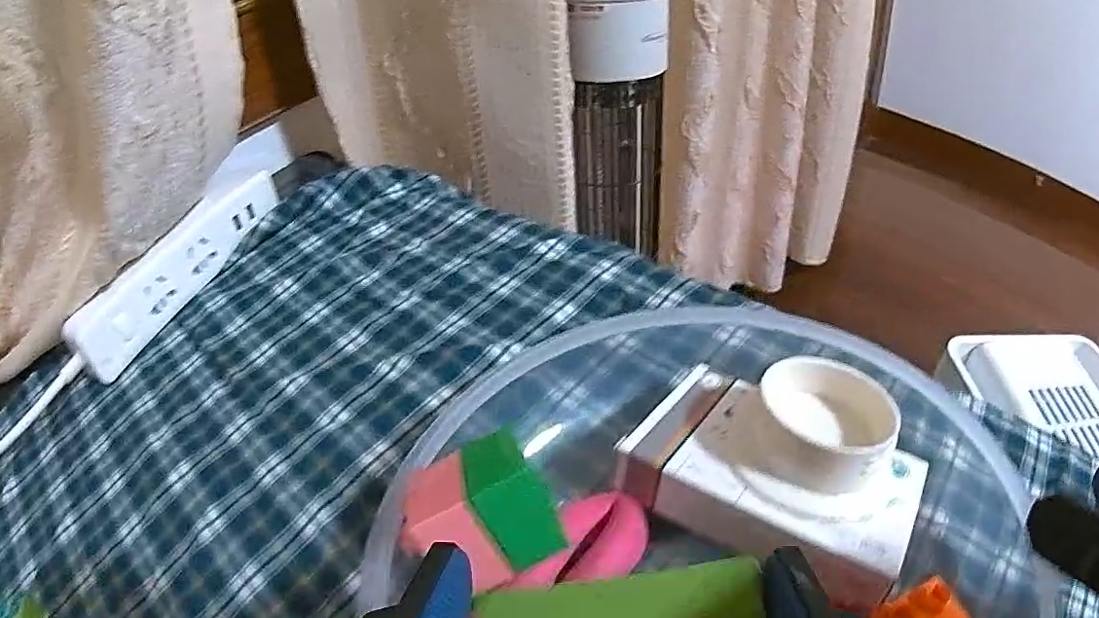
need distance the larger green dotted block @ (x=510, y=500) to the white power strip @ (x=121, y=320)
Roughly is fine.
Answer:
approx. 30 centimetres
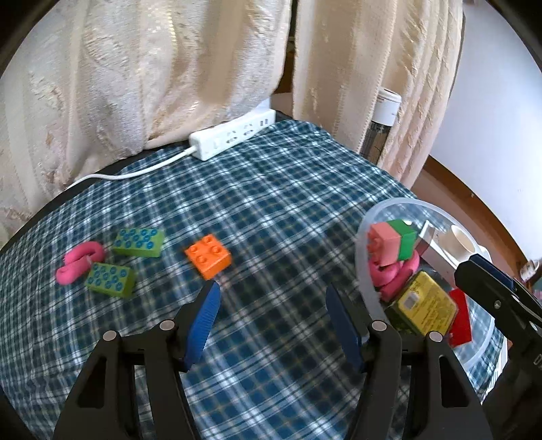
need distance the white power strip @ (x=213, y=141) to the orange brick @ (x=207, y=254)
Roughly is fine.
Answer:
approx. 21 centimetres
